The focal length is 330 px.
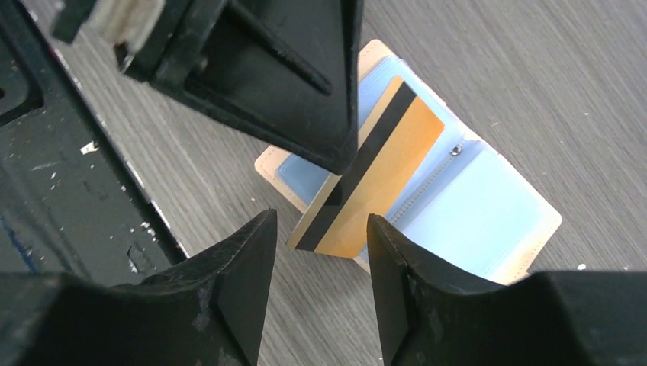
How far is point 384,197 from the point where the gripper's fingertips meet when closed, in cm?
3.6

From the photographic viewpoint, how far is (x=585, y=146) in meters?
0.206

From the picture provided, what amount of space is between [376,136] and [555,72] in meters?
0.152

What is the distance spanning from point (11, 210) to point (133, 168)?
0.064 m

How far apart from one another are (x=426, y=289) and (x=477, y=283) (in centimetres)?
1.4

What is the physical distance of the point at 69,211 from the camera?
0.175 m

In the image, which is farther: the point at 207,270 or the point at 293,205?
the point at 293,205

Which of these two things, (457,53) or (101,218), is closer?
(101,218)

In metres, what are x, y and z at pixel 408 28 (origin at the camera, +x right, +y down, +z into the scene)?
(0.051, -0.096, 0.202)

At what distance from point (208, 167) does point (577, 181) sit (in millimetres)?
224

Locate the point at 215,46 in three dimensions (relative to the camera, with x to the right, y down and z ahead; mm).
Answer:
(-27, -34, 81)

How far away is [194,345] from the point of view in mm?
62

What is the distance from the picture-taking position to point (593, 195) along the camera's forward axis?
0.668ft

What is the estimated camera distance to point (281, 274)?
18.4cm

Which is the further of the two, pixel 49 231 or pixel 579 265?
pixel 579 265

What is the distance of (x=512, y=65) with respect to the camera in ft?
0.675

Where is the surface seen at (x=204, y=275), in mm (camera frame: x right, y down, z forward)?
(-29, 22, 79)

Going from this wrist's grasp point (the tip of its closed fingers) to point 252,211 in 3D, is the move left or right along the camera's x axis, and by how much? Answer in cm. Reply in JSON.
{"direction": "left", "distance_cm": 3.8}

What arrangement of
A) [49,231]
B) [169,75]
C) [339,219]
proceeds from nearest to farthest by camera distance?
[169,75]
[339,219]
[49,231]

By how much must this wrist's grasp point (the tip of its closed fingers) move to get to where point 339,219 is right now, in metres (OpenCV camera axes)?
(0.010, -0.001, 0.003)

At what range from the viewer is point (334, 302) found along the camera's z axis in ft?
0.608

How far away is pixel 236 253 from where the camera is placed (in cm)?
9.6

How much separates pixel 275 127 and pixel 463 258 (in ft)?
0.454

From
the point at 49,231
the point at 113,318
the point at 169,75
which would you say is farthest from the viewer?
the point at 49,231

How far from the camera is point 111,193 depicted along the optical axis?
0.586 ft

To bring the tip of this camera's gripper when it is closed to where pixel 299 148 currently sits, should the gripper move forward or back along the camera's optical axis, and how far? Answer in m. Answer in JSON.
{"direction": "back", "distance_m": 0.039}

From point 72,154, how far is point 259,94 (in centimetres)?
14.6
